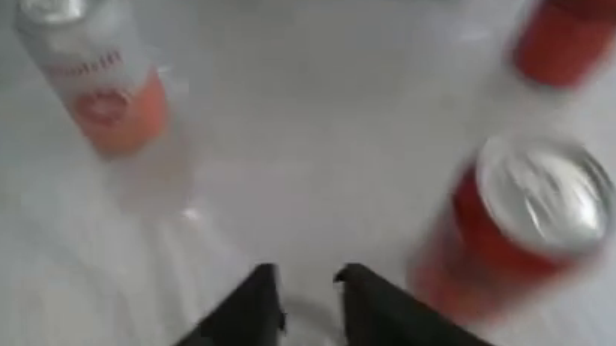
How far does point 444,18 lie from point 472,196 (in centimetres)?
25.7

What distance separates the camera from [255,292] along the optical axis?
0.286ft

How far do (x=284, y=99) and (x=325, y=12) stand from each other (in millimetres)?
96

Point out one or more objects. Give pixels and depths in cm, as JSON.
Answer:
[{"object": "red can", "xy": [525, 222], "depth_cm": 19.6}]

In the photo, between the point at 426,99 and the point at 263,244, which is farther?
the point at 426,99

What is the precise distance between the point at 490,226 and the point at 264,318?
14.3cm

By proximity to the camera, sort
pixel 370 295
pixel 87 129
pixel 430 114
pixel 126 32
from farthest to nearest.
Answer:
pixel 430 114 → pixel 87 129 → pixel 126 32 → pixel 370 295

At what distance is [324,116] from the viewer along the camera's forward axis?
371 millimetres

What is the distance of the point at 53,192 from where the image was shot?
33.5 centimetres

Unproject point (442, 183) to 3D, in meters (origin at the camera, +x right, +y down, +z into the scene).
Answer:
(0.092, 0.008, 0.345)

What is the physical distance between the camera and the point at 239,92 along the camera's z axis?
38.0 centimetres

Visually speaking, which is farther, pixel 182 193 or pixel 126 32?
pixel 182 193

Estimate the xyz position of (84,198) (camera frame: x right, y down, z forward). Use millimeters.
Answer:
(-158, 18, 333)

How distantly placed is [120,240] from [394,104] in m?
0.221

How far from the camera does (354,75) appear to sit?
0.390 meters

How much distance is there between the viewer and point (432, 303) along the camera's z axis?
0.272 m

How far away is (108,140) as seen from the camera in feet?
1.062

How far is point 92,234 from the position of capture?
32.0cm
